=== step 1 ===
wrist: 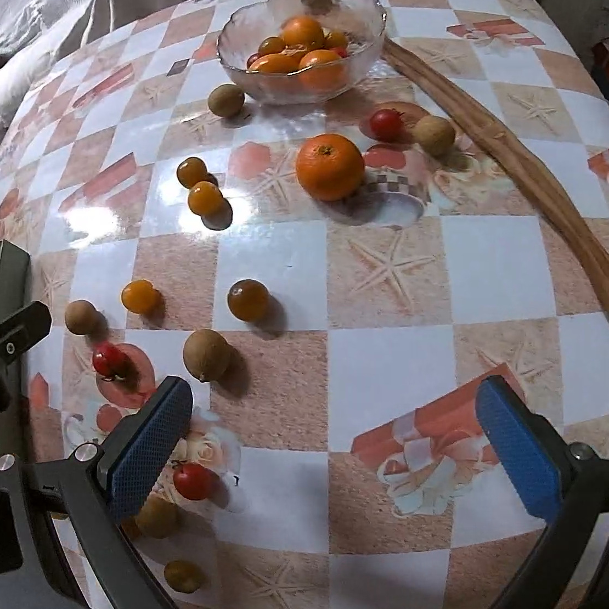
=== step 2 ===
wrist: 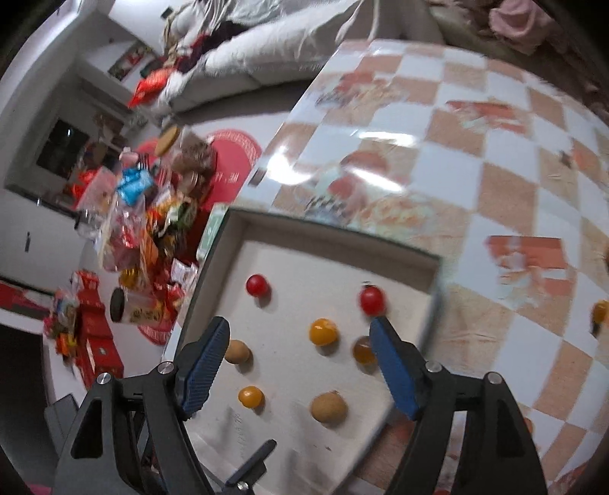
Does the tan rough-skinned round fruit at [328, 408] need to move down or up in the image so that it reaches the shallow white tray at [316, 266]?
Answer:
Up.
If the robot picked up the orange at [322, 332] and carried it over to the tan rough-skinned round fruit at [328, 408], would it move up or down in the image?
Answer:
Down.
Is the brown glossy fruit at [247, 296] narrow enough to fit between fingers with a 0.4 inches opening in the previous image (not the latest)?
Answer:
No.
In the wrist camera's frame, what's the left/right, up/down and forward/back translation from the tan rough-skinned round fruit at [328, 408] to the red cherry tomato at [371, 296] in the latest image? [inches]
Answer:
Right: 1 inch, then up: 3 inches, then forward: 1 inch.
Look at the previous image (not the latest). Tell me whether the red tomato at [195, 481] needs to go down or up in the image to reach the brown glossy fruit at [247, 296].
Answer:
Up.
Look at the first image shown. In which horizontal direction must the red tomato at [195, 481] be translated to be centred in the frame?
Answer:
Right.
